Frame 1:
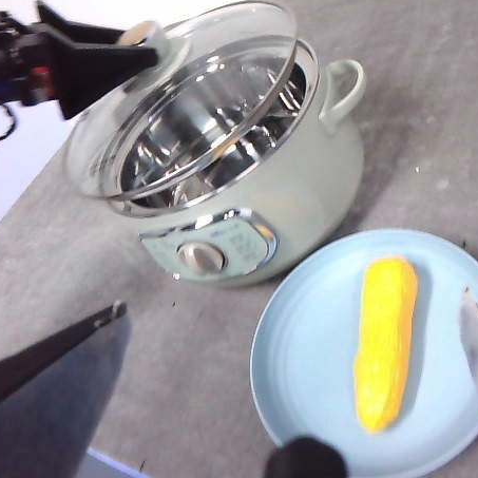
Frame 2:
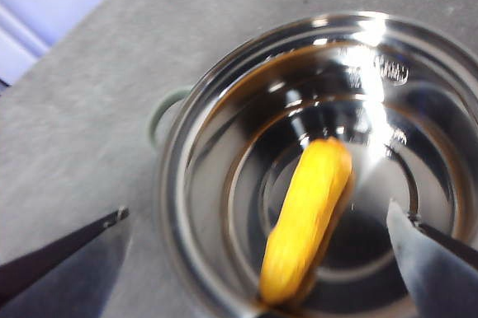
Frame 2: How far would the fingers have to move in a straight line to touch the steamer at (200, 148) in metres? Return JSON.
{"answer_m": 0.174}
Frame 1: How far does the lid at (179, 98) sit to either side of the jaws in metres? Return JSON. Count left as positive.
{"left_m": 0.127}
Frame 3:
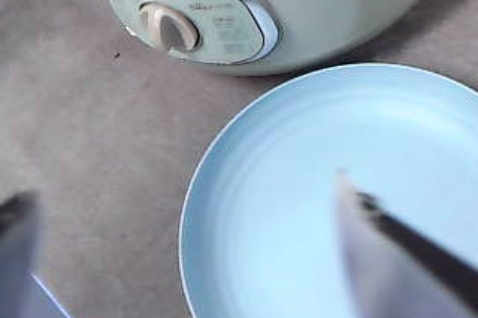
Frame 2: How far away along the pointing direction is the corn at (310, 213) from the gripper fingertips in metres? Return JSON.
{"answer_m": 0.126}
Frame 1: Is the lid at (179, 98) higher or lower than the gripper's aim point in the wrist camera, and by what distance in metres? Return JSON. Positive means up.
{"up_m": 0.012}
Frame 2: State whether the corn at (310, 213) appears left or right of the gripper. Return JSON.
{"answer": "right"}
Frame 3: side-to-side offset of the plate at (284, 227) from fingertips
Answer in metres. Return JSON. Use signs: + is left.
{"left_m": -0.055}
